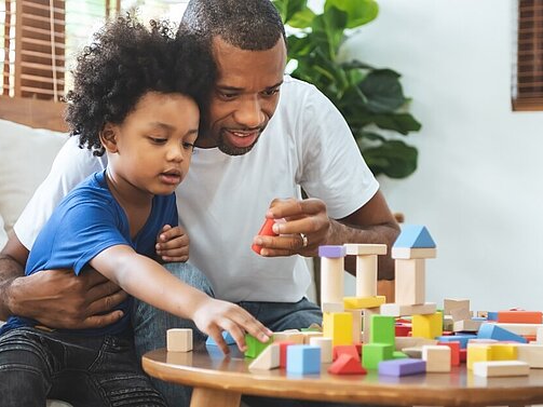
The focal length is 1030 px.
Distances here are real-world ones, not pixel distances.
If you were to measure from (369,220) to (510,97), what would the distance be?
1305mm

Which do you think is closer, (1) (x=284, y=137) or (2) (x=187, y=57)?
(2) (x=187, y=57)

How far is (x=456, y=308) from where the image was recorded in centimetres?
147

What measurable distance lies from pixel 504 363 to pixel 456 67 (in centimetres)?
230

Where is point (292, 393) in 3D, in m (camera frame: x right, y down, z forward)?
(0.02, 0.18, 1.01)

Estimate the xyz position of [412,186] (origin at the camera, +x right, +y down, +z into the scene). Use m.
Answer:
(0.46, -0.06, 3.34)

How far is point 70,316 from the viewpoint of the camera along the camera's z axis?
5.16 feet

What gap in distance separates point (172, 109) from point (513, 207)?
179cm

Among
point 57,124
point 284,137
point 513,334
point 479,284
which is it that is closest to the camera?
point 513,334

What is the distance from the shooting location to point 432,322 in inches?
50.2

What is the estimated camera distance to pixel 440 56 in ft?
10.8

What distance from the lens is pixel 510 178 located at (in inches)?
124

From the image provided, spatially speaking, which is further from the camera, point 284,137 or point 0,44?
point 0,44

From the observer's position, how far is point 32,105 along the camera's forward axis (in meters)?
2.66

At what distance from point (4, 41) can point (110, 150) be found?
128cm

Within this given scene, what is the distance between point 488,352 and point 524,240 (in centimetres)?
210

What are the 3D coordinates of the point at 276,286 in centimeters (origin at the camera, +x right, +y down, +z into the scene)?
(1, 15, 193)

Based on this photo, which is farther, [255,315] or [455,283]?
[455,283]

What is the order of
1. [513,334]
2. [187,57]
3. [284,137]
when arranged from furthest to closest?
[284,137] > [187,57] > [513,334]

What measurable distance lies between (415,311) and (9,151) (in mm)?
1431

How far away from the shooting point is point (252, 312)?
6.23ft

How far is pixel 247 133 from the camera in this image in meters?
1.69

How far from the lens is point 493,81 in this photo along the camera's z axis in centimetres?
319
